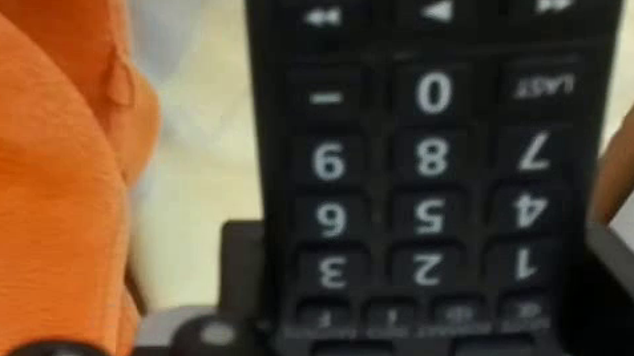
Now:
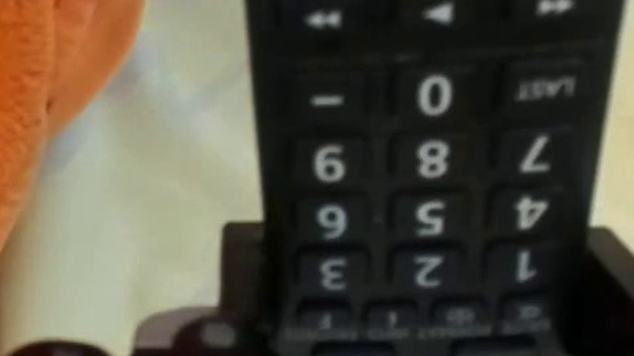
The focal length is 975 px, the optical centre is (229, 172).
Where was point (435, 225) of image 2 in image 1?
moved
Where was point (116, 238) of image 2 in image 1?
[199, 222]
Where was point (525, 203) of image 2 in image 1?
moved
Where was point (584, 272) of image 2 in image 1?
on the gripper
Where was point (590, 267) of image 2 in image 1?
on the gripper
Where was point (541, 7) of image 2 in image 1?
moved
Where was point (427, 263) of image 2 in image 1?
moved
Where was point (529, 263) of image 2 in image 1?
moved
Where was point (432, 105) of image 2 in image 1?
moved
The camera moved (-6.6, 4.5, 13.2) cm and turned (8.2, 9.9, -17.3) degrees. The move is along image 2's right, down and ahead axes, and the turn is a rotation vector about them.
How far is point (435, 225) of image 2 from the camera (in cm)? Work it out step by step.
Same point in image 1: it moved, so can't triangulate
Depth by eye ~ 14.5 cm
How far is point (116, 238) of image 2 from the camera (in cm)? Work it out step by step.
Same point in image 1: (199, 222)
Lens distortion: small
Corrected for the turn = (199, 222) rotated by (-8.2, -9.9, 17.3) degrees = (-8, 327)
Parallax in x = -8 - 116 = -124 px
Pixels from centre = -8 - 229 = -237 px
Depth = (focal length * move right - pixels from centre * move ahead) / parallax = (975 * (-6.6) - (-237) * 13.2) / (-124) = (-6435 - (-3128.4)) / (-124) = -3306.6 / (-124) = 26.7 cm
